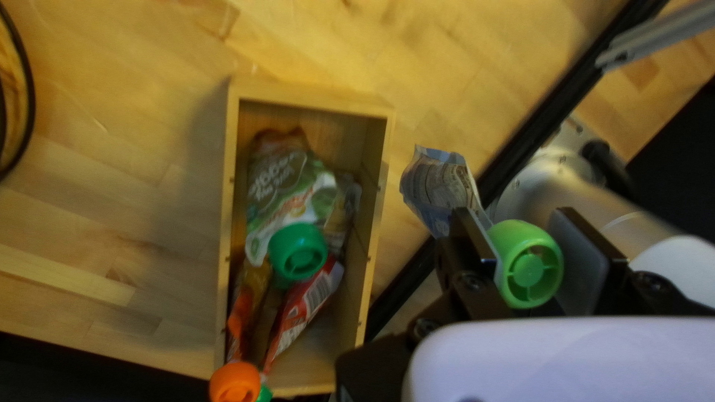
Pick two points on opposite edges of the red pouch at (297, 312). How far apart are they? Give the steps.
Physical size ≈ 3.0 cm
Edges: (284, 301), (309, 321)
Size in the image = √((309 - 284)² + (321 - 301)²) = 32 px
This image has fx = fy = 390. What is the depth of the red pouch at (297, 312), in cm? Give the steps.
Distance from the camera = focal length × physical size / size in the image = 390 × 3.0 / 32 = 36.6 cm
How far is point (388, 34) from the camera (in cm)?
33.0
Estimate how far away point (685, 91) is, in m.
0.428
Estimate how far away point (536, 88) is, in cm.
38.6
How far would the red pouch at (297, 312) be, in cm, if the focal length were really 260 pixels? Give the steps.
Distance from the camera = focal length × physical size / size in the image = 260 × 3.0 / 32 = 24.4 cm
